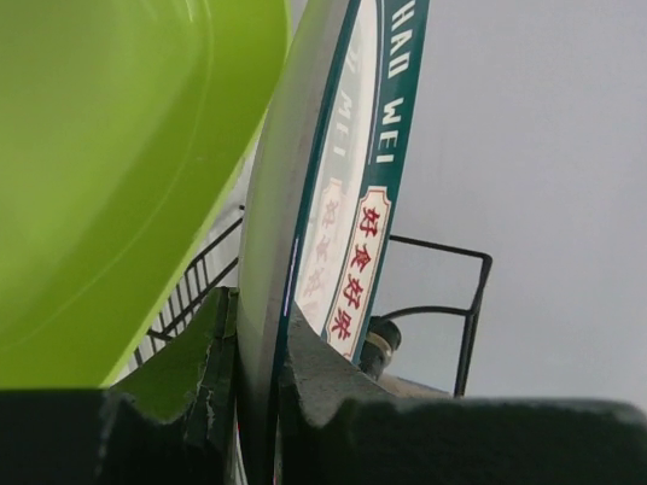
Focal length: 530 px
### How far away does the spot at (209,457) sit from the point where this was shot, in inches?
Its depth is about 2.7 inches.

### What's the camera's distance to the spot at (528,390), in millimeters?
Somewhere near 826 millimeters.

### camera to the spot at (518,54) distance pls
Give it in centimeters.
Somewhere near 52.7 centimeters.

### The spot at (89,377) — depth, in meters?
About 0.286 meters from the camera.

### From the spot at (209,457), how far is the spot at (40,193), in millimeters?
It's about 297 millimeters.

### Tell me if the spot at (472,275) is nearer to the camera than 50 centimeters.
no

